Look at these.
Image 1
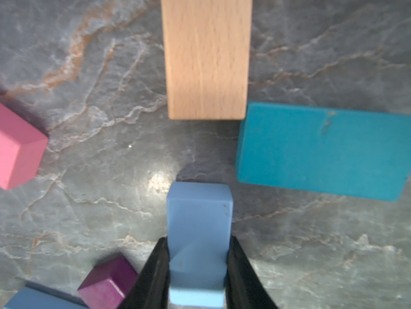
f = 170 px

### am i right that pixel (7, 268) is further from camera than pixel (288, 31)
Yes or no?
yes

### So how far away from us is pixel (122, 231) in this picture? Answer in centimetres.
~10.2 cm

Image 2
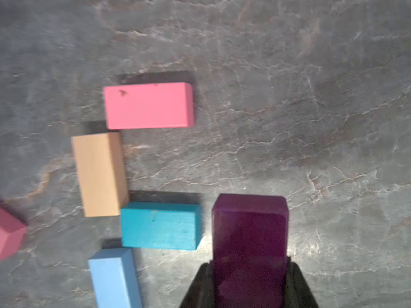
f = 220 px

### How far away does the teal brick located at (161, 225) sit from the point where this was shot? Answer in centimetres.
~17.3 cm

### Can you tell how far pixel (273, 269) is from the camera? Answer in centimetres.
~7.8 cm

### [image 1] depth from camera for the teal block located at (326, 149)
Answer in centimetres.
~6.6 cm

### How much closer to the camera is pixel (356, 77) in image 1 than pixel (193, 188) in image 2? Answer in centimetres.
10.7 cm

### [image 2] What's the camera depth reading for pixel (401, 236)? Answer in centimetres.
~14.0 cm

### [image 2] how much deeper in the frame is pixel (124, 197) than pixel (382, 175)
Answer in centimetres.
~4.9 cm

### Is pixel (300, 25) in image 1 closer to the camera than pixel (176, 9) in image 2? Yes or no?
yes

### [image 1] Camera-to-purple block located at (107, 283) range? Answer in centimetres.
~9.6 cm

